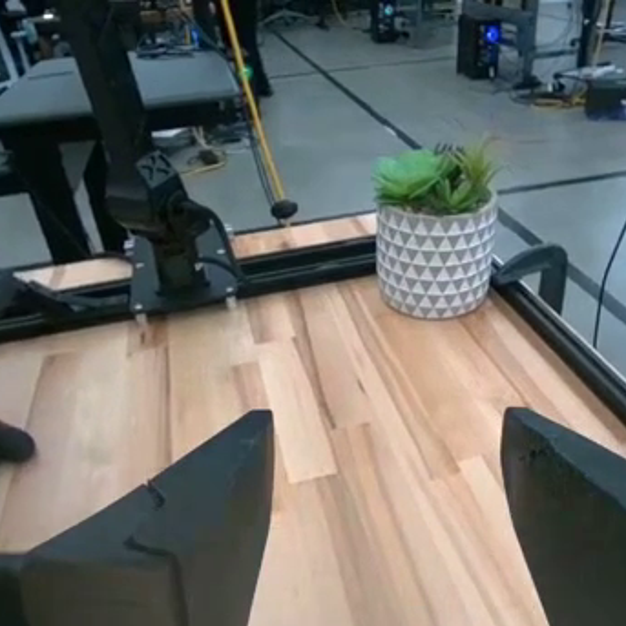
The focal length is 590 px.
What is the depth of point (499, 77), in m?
5.26
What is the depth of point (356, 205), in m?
3.17
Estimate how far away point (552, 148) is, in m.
3.69
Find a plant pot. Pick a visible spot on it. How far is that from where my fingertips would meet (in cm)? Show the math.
Where the fingertips would meet: at (393, 433), depth: about 10.9 cm
Plant pot: at (433, 247), depth: about 61.6 cm
Forward = object depth - fingertip depth = 61.6 - 10.9 = 50.7 cm
Right of the fingertips: about 9.0 cm
Down from the fingertips: about -10.8 cm
Distance = sqrt(forward^2 + right^2 + down^2) = sqrt(50.7^2 + 9.0^2 + (-10.8)^2) = 52.6 cm
